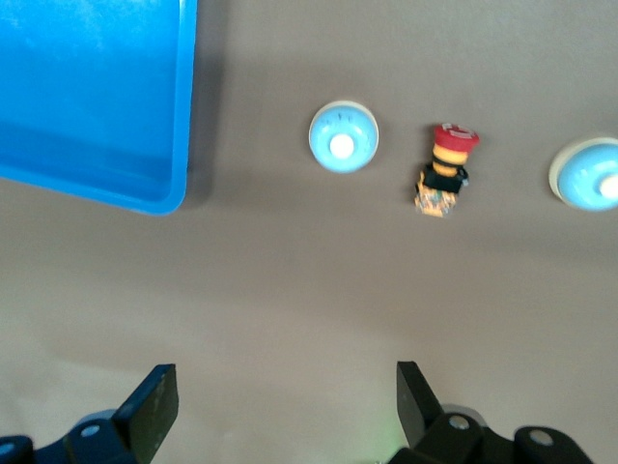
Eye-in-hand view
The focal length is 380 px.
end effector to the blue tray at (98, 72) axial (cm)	20.9
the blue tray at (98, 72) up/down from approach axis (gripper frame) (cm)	up 18.9
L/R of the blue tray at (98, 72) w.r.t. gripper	left
